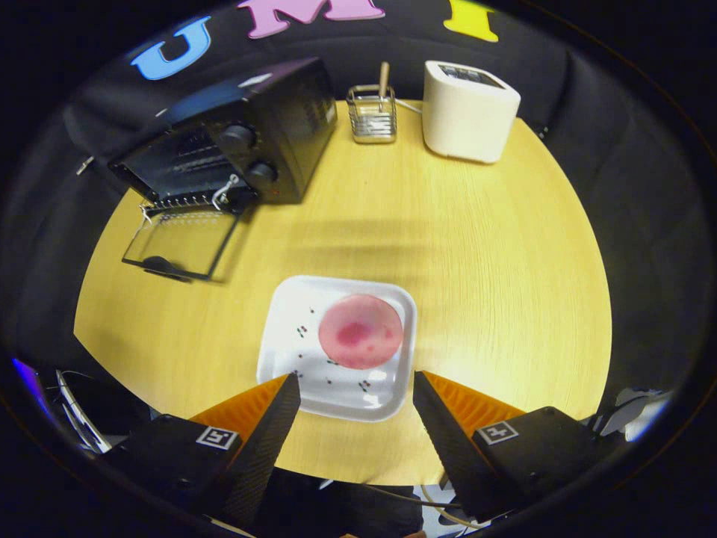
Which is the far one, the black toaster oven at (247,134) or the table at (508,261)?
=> The table.
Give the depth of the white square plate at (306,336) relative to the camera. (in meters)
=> About 0.253 m.
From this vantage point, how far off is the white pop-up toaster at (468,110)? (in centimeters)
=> About 23.4 cm.
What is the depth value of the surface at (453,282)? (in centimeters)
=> About 25.6 cm.
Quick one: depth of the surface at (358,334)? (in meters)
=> About 0.243 m.
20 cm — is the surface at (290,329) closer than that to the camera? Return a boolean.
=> False
